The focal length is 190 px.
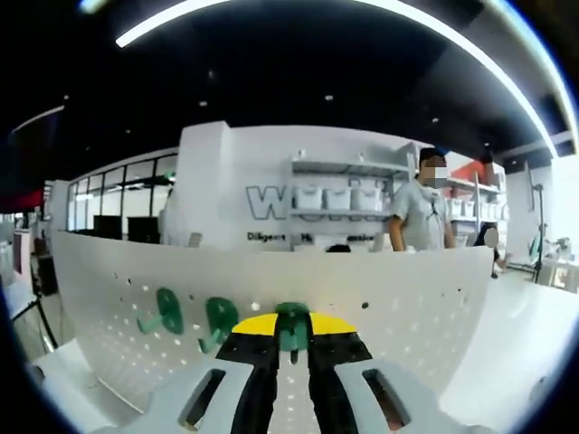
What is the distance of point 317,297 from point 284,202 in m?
2.526

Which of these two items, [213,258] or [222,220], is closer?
[213,258]

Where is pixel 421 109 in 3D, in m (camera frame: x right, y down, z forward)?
(1.732, -1.549, 1.816)

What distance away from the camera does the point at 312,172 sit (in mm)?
2438

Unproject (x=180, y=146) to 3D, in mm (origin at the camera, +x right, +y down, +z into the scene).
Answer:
(-1705, -1185, 2371)

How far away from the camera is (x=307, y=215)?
2541 millimetres

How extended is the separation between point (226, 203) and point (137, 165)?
2727 millimetres

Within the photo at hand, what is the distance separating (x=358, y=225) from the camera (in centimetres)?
258.0

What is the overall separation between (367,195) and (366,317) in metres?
2.071

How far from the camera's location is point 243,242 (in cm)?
263.2

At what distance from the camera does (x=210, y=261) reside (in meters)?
0.123

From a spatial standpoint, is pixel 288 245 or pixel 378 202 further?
pixel 288 245

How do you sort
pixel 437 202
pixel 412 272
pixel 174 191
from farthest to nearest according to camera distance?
pixel 174 191 > pixel 437 202 > pixel 412 272

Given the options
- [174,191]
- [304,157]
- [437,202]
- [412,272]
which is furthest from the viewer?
[174,191]

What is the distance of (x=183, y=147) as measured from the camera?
2373 mm

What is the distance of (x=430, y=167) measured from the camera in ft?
3.676

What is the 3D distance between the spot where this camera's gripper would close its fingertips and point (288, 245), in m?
2.489

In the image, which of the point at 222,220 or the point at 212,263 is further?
the point at 222,220

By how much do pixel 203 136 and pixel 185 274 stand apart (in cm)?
288.9

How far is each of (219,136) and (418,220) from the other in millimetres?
2608

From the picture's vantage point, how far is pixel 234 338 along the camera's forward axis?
73 millimetres

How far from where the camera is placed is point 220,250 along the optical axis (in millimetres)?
124

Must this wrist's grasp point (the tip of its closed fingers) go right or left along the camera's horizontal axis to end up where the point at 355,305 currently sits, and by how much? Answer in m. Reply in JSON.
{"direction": "right", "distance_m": 0.033}

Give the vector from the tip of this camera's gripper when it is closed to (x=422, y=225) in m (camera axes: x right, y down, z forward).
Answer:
(0.923, -0.045, 1.026)

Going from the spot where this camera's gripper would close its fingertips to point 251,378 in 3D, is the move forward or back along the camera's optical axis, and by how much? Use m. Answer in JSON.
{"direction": "back", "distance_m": 0.080}

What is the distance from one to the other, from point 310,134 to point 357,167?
35.50 inches

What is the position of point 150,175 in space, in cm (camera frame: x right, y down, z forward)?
(-293.2, -99.5, 306.2)
